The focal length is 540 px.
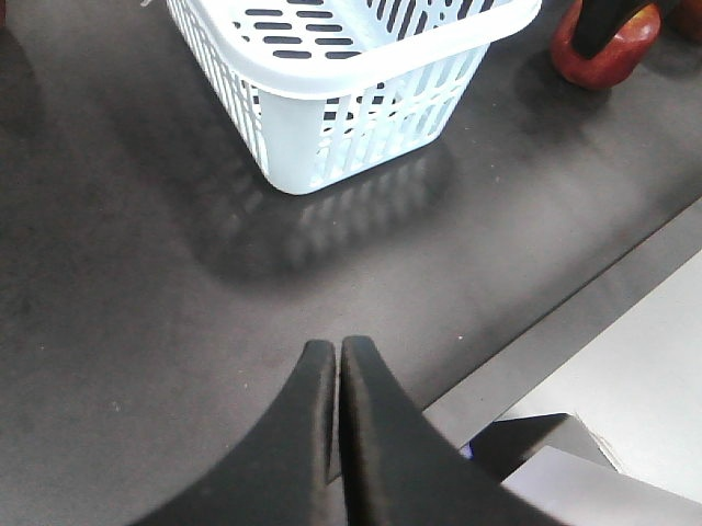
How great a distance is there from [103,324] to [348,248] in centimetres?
16.6

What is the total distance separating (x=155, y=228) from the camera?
375 mm

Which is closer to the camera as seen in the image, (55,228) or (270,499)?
(270,499)

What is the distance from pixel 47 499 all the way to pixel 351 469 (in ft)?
0.907

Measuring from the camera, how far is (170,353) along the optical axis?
13.21 inches

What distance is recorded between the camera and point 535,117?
45.8 cm

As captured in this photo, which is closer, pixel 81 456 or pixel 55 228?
pixel 81 456

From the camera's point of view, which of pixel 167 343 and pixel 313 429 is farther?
pixel 167 343

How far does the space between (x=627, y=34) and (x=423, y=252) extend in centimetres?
23.2

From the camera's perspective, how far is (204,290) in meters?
0.357

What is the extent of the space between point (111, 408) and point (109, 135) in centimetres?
20.2

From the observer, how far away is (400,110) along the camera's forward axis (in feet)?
1.153

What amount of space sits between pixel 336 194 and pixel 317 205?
0.057ft

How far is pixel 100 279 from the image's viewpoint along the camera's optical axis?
35.4cm

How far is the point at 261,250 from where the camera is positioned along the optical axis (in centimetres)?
37.5

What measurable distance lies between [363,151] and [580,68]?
0.207 meters

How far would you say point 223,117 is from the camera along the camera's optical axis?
427 millimetres

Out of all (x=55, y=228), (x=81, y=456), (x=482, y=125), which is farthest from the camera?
(x=482, y=125)

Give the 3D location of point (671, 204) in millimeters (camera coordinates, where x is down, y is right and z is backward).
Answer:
(-27, 251, -424)

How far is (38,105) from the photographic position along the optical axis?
415 mm

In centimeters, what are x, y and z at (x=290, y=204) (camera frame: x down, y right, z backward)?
(-2.6, -4.0, -39.6)

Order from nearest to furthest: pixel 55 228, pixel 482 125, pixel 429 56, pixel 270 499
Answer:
1. pixel 270 499
2. pixel 429 56
3. pixel 55 228
4. pixel 482 125

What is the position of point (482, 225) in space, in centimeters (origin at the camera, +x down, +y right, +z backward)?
(-1.1, 10.1, -40.2)
